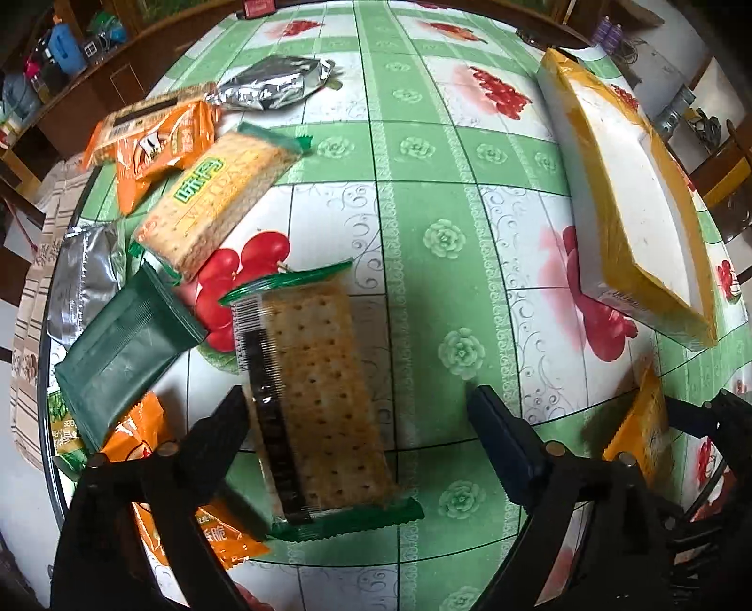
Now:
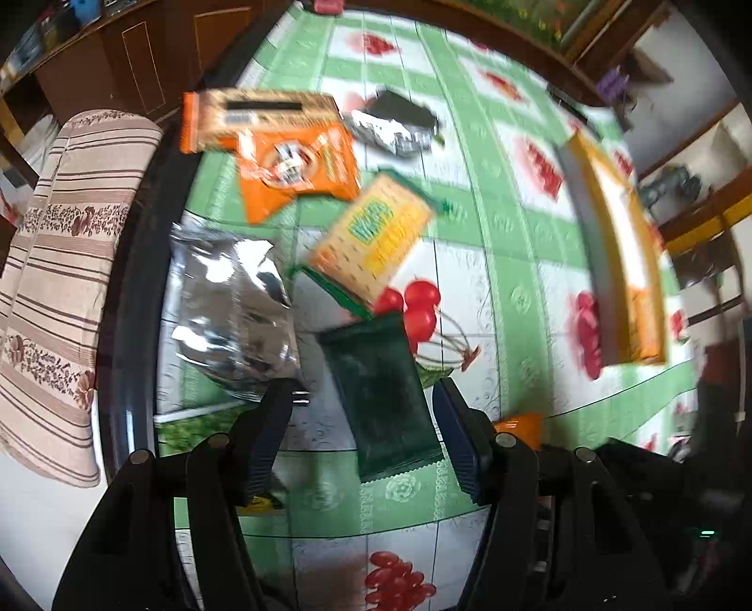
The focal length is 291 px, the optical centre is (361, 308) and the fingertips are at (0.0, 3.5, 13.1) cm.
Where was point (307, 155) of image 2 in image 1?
[165, 141]
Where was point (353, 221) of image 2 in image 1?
[181, 185]
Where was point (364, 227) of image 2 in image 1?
[188, 188]
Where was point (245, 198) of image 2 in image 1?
[118, 194]
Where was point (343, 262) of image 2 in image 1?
[160, 228]
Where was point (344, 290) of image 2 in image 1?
[160, 256]
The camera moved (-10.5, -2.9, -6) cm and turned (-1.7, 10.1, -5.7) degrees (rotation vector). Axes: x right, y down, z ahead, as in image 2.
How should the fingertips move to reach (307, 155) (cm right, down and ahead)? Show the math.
In image 1: (165, 141)
Lens distortion: too large to triangulate
Depth by eye ≈ 16.5 cm
Right of the camera ≈ -3.5 cm
Down from the camera ≈ -9.8 cm
From the fingertips = (right, down, depth) - fingertips = (-3.5, -9.8, 16.5) - (0.0, 3.5, 13.1) = (-3.5, -13.3, 3.4) cm
Would the fingertips close on that exact spot? no
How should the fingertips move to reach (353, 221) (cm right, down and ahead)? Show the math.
In image 1: (181, 185)
Lens distortion: too large to triangulate
Depth by eye ≈ 16.4 cm
Right of the camera ≈ -0.5 cm
Down from the camera ≈ -5.1 cm
From the fingertips = (right, down, depth) - fingertips = (-0.5, -5.1, 16.4) - (0.0, 3.5, 13.1) = (-0.5, -8.6, 3.3) cm
Would the fingertips close on that exact spot? no
